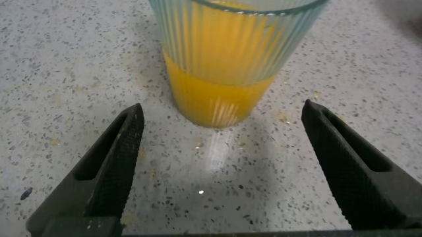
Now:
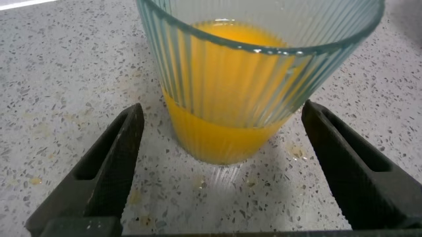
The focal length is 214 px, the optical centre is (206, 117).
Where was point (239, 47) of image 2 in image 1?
[227, 10]
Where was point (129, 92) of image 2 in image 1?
[132, 67]
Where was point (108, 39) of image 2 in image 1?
[110, 19]
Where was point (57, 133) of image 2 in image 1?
[70, 103]
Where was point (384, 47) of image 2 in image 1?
[365, 27]
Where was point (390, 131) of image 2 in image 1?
[364, 101]
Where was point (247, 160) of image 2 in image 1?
[239, 125]
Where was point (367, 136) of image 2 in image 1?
[344, 104]
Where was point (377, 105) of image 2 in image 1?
[354, 78]
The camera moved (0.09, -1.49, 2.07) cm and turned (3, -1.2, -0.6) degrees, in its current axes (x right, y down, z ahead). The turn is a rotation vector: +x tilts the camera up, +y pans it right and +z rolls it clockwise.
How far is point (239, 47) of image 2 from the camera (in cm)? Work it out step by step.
In image 1: (227, 10)
Lens distortion: small
Without the rotation = (227, 10) rotated by (-3, 1.2, 0.6) degrees = (232, 24)
Disparity in y = 24 − 47 = -23 px
Pixels from centre = 24 − 117 = -93 px
Depth = (focal length × move down − pixels from centre × move ahead) / disparity = (214 × (-1.49) − (-93) × 2.07) / (-23) = (-318.86 − (-192.51)) / (-23) = -126.35 / (-23) = 5.5 cm
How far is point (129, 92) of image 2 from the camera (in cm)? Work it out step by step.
In image 1: (132, 67)
Lens distortion: small
Without the rotation = (132, 67) rotated by (-3, 1.2, 0.6) degrees = (138, 78)
Disparity in y = 78 − 92 = -14 px
Pixels from centre = 78 − 117 = -39 px
Depth = (focal length × move down − pixels from centre × move ahead) / disparity = (214 × (-1.49) − (-39) × 2.07) / (-14) = (-318.86 − (-80.73)) / (-14) = -238.13 / (-14) = 17.0 cm
